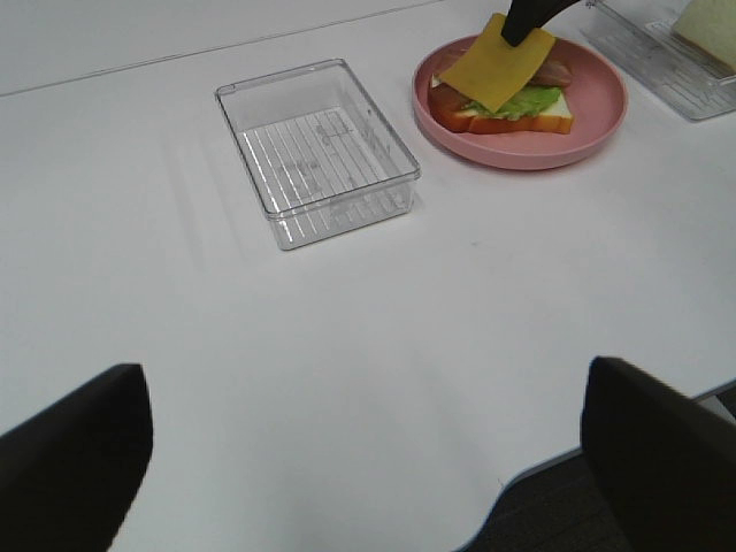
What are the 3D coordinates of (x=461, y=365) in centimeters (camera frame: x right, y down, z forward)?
(6.7, 8.0, 39.9)

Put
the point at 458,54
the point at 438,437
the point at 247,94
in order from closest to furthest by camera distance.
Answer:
1. the point at 438,437
2. the point at 247,94
3. the point at 458,54

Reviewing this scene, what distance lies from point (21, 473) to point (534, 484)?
14.41 inches

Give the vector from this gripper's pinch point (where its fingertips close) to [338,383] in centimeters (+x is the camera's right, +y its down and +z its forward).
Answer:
(-1.9, 6.0, 27.1)

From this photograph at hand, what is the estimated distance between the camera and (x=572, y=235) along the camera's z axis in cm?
47.7

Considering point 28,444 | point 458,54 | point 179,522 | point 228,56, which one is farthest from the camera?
point 228,56

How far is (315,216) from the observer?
0.462 m

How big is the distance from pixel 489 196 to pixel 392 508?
0.282 m

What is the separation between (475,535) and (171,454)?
0.630ft

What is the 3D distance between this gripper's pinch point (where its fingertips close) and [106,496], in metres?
0.051

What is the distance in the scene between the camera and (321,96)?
1.934 feet

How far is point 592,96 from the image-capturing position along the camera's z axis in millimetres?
584

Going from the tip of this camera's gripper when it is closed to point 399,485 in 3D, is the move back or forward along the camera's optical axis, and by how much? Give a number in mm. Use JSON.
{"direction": "forward", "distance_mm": 226}

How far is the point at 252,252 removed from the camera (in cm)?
47.3

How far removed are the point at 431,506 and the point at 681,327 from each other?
0.227 m

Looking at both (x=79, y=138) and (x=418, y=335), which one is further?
(x=79, y=138)

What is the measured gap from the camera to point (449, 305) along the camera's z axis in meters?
0.433

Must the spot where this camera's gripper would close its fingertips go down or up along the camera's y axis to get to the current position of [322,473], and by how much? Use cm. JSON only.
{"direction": "down", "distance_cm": 10.6}

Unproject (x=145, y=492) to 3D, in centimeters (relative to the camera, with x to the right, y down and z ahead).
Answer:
(-13.3, 14.7, 34.7)

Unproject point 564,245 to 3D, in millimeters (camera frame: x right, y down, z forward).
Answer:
(164, -4, 470)

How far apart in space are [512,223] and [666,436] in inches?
15.97

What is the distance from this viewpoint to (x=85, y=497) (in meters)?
0.095

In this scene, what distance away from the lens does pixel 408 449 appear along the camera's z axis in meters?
0.361

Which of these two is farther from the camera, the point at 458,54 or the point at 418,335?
the point at 458,54

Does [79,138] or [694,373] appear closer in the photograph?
[694,373]

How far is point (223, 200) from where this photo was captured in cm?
51.4

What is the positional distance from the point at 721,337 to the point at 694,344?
0.073 feet
